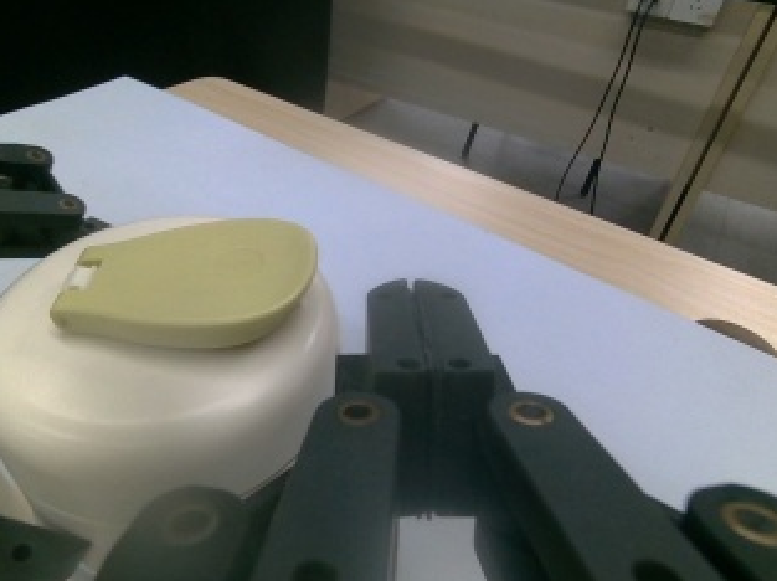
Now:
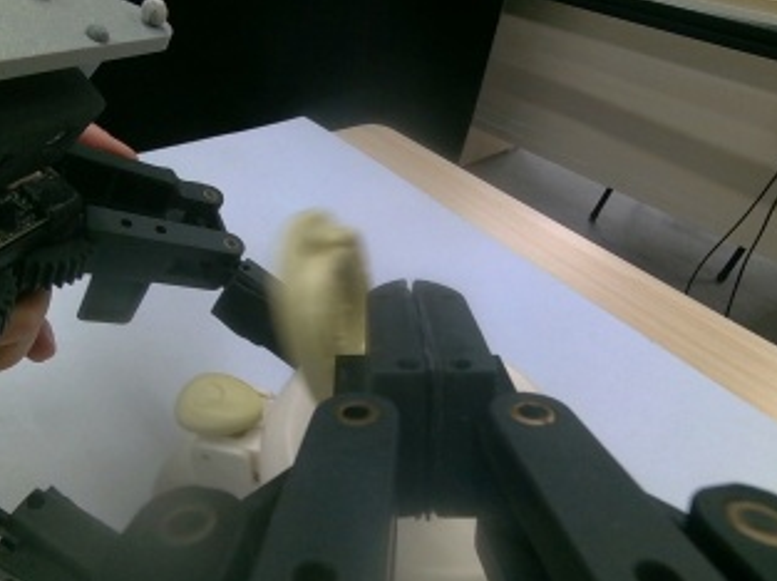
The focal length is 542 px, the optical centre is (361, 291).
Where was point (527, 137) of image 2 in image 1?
[388, 85]
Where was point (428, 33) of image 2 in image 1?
out of view
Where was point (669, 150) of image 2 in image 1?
[516, 77]
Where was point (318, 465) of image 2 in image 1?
on the gripper
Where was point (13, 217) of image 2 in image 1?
out of view
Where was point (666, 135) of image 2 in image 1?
[512, 63]
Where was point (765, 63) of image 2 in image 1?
out of view
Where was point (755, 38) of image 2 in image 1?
out of view
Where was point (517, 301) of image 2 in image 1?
[363, 218]
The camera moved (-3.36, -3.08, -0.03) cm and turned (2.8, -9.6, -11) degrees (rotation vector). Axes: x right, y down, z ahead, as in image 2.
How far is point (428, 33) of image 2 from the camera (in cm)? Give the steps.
Match in image 1: out of view, so can't triangulate
Depth ≈ 103.3 cm
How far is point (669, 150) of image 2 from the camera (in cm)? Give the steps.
Match in image 1: (516, 77)
Lens distortion: small
Corrected for the turn = (516, 77) rotated by (-2.8, 9.6, 11) degrees = (655, 137)
Disparity in x = 655 − 669 = -14 px
Pixels from centre = 655 − 361 = 294 px
Depth = (focal length × move right − pixels from centre × move ahead) ÷ disparity = (542 × (-3.36) − 294 × (-0.03)) ÷ (-14) = (-1821.12 − (-8.82)) ÷ (-14) = -1812.3 ÷ (-14) = 129.4 cm
